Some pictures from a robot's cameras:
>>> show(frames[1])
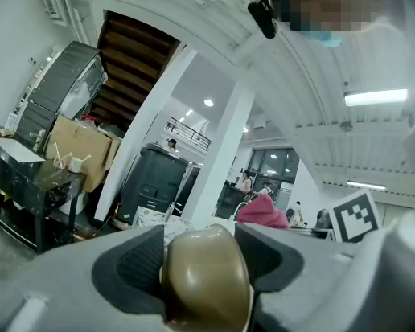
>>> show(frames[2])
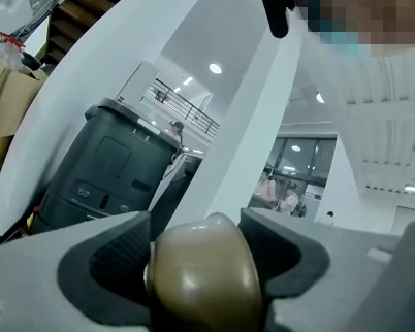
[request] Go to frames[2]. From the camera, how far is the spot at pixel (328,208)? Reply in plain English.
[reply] 4.43m or so.
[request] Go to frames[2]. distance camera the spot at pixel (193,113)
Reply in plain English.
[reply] 5.39m or so.
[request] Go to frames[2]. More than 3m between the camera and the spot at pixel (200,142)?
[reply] Yep.
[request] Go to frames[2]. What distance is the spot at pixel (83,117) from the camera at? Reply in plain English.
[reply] Depth: 0.92m.
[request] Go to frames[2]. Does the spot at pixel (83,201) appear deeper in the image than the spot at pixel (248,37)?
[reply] Nope.
